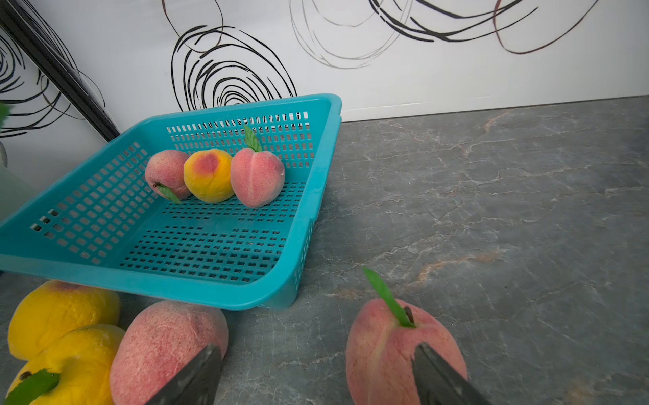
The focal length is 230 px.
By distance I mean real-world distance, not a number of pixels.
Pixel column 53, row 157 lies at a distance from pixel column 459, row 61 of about 922 millimetres.
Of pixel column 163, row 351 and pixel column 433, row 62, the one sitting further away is pixel column 433, row 62.
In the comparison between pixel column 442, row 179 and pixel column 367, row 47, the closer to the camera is pixel column 442, row 179.
